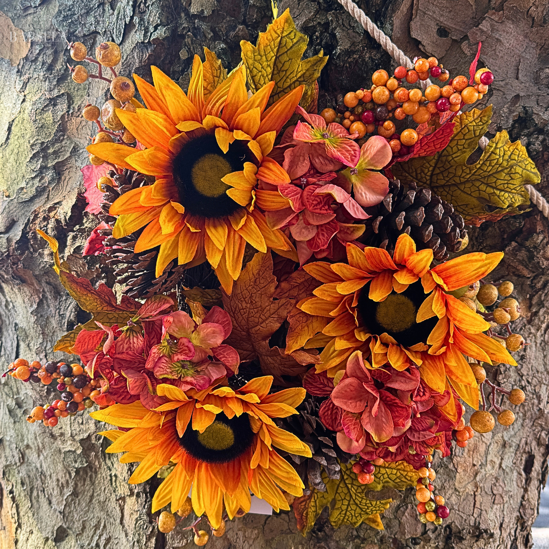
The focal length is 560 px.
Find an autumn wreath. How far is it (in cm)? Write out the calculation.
Position in the image: (288, 282)
Endpoints: (204, 543), (377, 70)
Size in the image = √((377 − 204)² + (543 − 70)²) = 504 px
True size ≈ 41.8 cm
Depth = focal length × true size ÷ size in the image = 560 × 41.8 ÷ 504 = 46.4 cm
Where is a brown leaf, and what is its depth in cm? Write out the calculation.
Position in the image: (260, 317)
Endpoints: (256, 253), (276, 382)
Size in the image = √((276 − 256)² + (382 − 253)²) = 131 px
True size ≈ 11.4 cm
Depth = focal length × true size ÷ size in the image = 560 × 11.4 ÷ 131 = 48.7 cm
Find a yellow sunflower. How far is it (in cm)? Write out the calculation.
Position in the image: (201, 171)
Endpoints: (192, 265), (198, 57)
Size in the image = √((198 − 192)² + (265 − 57)²) = 208 px
True size ≈ 16.6 cm
Depth = focal length × true size ÷ size in the image = 560 × 16.6 ÷ 208 = 44.7 cm
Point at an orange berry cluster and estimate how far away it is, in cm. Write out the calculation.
Position in the image: (404, 102)
Endpoints: (327, 123), (492, 78)
Size in the image = √((492 − 327)² + (123 − 78)²) = 171 px
True size ≈ 13.9 cm
Depth = focal length × true size ÷ size in the image = 560 × 13.9 ÷ 171 = 45.5 cm
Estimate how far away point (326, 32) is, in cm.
53.0
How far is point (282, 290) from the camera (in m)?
0.485
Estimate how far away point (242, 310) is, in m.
0.496
